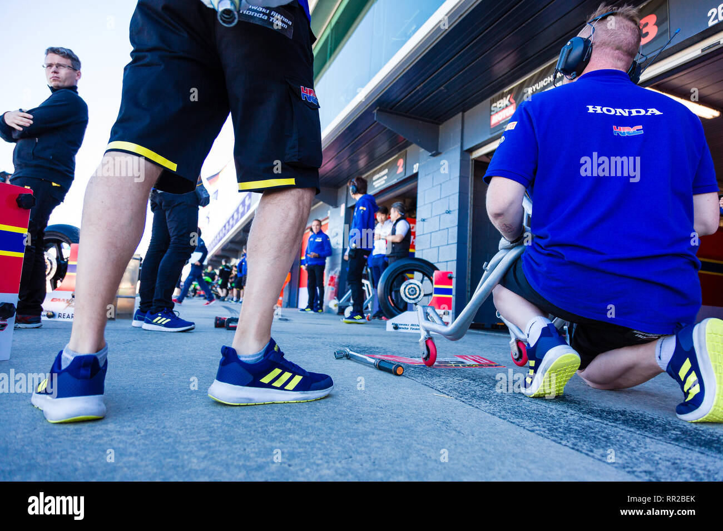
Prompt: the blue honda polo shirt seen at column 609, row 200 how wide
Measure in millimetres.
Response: 494 mm

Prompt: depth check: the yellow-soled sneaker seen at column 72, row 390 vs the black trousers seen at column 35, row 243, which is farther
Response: the black trousers

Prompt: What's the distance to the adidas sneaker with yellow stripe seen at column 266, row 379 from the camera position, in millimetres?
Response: 1137 mm

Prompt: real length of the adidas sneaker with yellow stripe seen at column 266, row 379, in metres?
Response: 0.270 m

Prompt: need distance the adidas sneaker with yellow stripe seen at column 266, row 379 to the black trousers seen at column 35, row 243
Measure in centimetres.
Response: 206.9 cm

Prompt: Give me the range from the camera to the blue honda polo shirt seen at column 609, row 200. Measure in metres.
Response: 1.251 m

